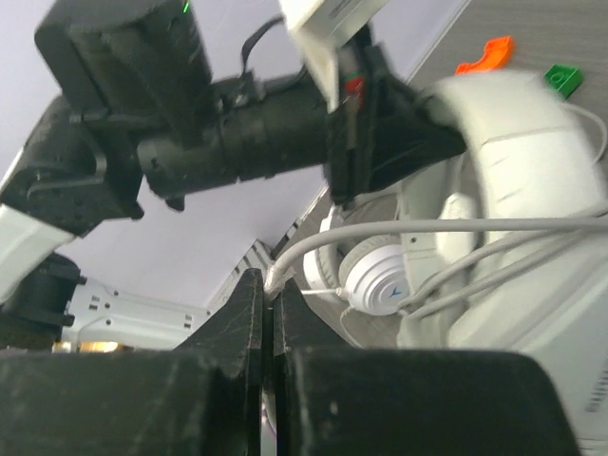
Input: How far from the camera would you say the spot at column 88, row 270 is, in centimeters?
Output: 72.5 centimeters.
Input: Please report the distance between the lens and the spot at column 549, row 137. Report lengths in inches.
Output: 7.0 inches.
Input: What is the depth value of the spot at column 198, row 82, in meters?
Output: 0.202 meters.
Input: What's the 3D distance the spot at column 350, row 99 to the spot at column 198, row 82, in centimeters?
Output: 7.5 centimeters.
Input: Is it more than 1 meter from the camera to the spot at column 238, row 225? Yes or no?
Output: No.
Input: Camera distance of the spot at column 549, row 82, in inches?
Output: 19.9 inches.
